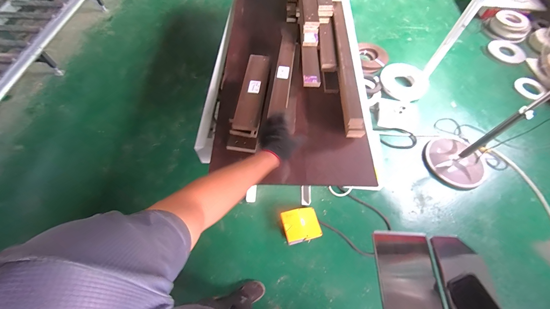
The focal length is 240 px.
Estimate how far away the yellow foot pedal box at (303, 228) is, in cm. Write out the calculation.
Opposite edges: (283, 229), (318, 220)
Physical size: about 22.0 cm
Apparent size = sqrt((318 - 283)^2 + (229 - 220)^2) = 36 px
Distance from the camera = focal length * physical size / apparent size = 240 * 22.0 / 36 = 146.7 cm
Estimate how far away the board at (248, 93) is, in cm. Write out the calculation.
Opposite edges: (258, 55), (244, 131)
Physical size: about 29.3 cm
Apparent size = sqrt((258 - 244)^2 + (131 - 55)^2) = 77 px
Distance from the camera = focal length * physical size / apparent size = 240 * 29.3 / 77 = 91.3 cm
